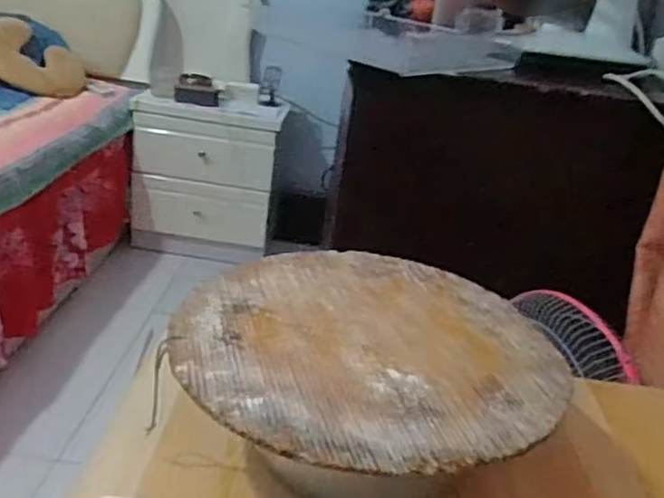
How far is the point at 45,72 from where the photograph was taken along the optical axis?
2.00 m

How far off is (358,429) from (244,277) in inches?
10.07

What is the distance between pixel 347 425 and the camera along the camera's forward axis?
1.663 ft

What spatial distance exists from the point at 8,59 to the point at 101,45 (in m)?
0.68

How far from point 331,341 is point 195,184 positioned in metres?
1.57

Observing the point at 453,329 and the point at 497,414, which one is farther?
the point at 453,329

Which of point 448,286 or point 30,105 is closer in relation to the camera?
point 448,286

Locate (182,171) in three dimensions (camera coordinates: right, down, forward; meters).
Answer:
(-0.461, -0.239, 2.065)

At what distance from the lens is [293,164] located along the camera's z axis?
245.3 cm

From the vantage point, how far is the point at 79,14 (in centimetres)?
249.6

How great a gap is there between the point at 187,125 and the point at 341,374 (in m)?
1.59

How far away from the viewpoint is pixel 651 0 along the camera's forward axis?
4.915ft

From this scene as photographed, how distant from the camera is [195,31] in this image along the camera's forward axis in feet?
7.52

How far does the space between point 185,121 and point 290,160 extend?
53.3 cm

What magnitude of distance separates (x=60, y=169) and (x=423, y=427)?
136.2cm

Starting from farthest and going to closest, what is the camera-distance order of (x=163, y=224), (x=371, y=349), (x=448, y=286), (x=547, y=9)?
(x=163, y=224)
(x=547, y=9)
(x=448, y=286)
(x=371, y=349)

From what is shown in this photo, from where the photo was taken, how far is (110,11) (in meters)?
2.54

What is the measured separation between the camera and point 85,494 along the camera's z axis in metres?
0.58

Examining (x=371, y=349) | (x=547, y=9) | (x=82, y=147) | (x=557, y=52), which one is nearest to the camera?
(x=371, y=349)

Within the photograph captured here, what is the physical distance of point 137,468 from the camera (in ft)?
2.03

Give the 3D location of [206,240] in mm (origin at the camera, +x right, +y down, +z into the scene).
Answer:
(-413, -28, 2193)

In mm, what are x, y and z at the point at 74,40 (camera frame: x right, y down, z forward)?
(-950, -771, 2471)

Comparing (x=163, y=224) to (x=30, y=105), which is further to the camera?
(x=163, y=224)
